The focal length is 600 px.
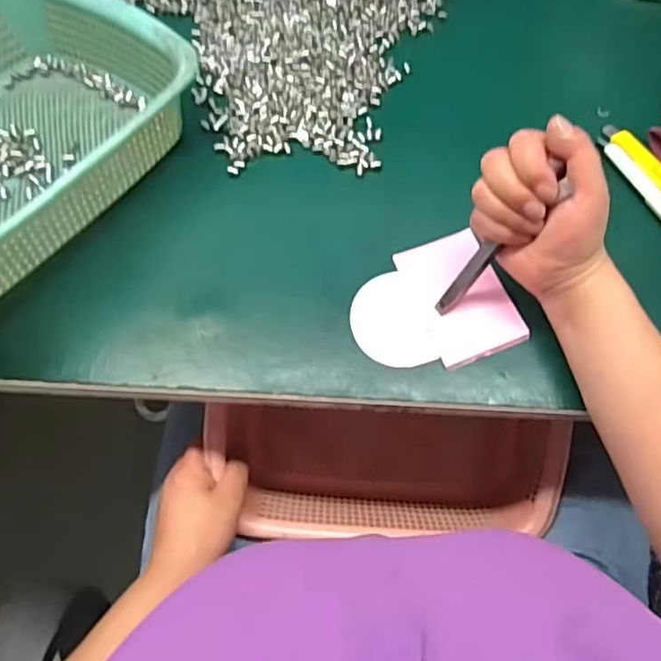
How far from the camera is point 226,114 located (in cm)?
53.1

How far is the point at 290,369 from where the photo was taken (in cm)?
43.0

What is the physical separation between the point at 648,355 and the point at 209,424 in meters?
0.333

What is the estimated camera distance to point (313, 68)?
1.752 ft

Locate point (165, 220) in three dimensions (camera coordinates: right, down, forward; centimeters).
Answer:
(-12.6, -8.9, 48.5)

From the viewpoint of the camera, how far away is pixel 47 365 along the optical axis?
1.454ft

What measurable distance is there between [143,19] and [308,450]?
1.303 feet

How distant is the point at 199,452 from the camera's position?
0.505 meters

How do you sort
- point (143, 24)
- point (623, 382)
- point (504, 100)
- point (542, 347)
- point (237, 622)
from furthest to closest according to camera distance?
point (504, 100) > point (143, 24) > point (542, 347) > point (623, 382) > point (237, 622)

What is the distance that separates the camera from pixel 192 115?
1.754 ft

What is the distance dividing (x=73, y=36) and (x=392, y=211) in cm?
33.0

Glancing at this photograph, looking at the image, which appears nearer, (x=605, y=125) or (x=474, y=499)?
(x=605, y=125)

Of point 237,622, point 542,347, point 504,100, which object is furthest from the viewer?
point 504,100

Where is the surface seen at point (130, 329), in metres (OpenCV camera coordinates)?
(-0.138, -0.004, 0.447)

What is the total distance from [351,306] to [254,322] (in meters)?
0.071

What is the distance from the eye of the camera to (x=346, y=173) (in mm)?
500

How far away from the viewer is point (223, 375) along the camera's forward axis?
16.91 inches

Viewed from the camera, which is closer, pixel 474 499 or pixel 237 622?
pixel 237 622

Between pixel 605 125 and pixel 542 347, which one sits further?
pixel 605 125

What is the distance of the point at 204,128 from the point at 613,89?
0.382 meters

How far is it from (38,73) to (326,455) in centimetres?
43.5

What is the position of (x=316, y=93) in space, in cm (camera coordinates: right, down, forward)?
(-1.0, -21.3, 52.5)

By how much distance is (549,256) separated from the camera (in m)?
0.366
